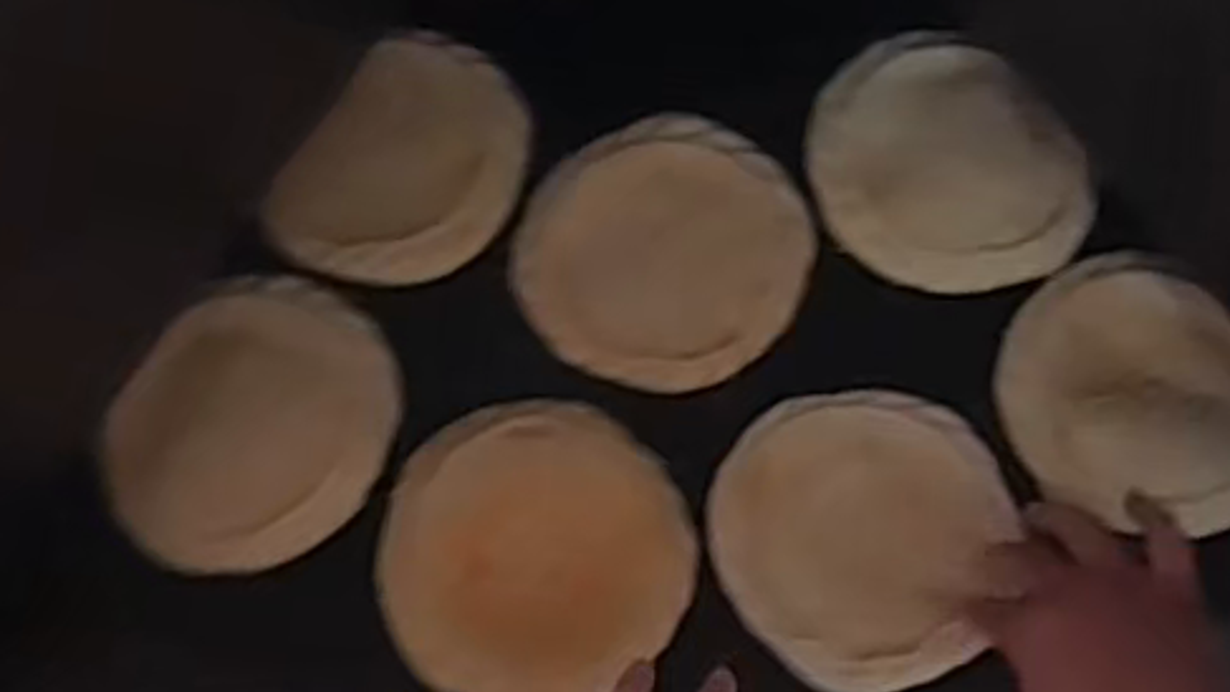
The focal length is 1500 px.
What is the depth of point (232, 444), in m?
0.633
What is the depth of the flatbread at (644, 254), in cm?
69.8
